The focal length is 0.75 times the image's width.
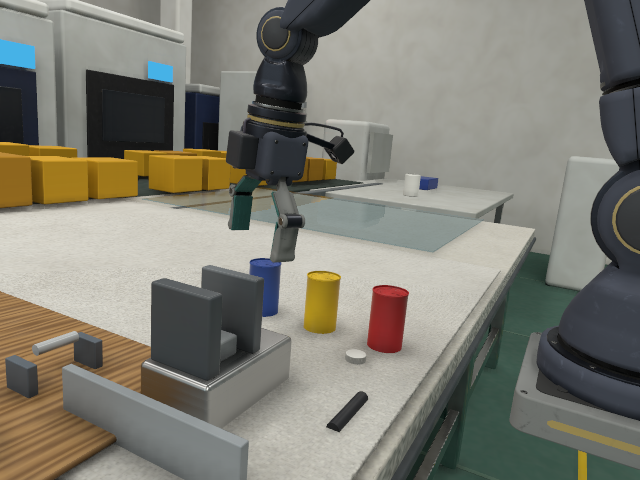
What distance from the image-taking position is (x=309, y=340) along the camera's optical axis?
3.005ft

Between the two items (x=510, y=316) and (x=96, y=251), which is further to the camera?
(x=510, y=316)

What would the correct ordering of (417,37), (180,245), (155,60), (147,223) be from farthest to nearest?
(417,37) > (155,60) > (147,223) > (180,245)

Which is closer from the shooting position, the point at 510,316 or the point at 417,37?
the point at 510,316

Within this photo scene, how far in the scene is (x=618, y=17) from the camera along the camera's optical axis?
0.34 metres

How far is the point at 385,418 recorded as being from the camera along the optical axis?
2.225 ft

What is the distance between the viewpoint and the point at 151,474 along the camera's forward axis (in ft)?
1.75

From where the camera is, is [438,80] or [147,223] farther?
[438,80]

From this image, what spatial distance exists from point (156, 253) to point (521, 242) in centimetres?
155.9

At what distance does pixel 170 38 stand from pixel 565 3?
14.563 feet

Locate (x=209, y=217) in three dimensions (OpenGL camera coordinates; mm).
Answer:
(-476, 97, -2082)

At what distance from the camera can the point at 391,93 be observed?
6449 millimetres

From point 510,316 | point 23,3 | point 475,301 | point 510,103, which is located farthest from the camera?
point 510,103

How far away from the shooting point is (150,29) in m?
5.21

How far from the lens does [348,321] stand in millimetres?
1027

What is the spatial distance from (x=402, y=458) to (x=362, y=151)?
429.7 centimetres

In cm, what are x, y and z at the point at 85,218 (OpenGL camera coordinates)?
(-89.7, 8.2, -185.1)

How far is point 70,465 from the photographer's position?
20.61 inches

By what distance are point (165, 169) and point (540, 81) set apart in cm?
473.1

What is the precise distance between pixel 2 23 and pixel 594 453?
470.4 centimetres

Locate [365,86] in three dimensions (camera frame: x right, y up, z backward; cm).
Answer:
(62.1, 209.6, -660.4)

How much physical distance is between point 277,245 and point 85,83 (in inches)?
195.13

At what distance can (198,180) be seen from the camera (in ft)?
9.23
